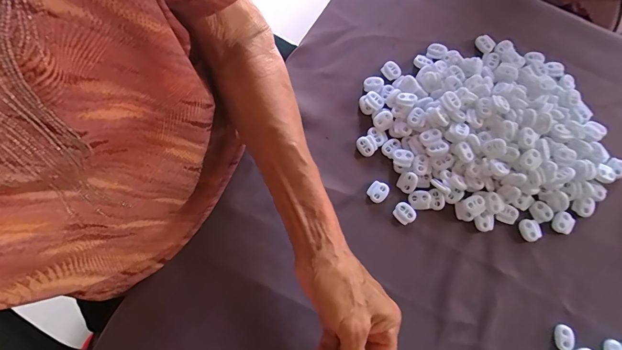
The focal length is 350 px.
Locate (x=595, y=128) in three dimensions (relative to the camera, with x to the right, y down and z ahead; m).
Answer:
(0.297, -0.049, 0.360)

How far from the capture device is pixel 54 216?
0.801ft

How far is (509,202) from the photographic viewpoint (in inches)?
13.82

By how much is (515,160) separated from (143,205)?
1.146 feet

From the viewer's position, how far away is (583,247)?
34.3cm

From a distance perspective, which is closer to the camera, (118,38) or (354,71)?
(118,38)

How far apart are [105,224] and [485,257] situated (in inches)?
13.71

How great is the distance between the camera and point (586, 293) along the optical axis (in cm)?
33.2

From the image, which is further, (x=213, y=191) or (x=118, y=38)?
(x=213, y=191)

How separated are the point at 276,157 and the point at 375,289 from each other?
0.13m

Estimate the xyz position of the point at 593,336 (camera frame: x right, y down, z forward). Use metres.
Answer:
(0.264, 0.151, 0.323)

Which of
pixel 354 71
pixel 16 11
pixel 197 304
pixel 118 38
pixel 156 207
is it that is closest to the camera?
pixel 16 11

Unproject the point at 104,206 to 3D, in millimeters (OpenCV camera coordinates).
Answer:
(-162, 25, 272)

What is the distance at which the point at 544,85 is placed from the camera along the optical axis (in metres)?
0.36

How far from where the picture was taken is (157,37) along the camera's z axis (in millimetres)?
196

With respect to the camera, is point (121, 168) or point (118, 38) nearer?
point (118, 38)

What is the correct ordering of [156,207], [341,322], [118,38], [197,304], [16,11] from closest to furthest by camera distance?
[16,11], [118,38], [341,322], [156,207], [197,304]

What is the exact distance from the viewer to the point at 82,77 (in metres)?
0.19

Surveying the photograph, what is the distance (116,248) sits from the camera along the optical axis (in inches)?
11.79

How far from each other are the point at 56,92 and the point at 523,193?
0.39m

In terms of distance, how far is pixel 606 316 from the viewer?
0.33m

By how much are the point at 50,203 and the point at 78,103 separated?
94 millimetres

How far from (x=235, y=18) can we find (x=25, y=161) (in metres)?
0.17
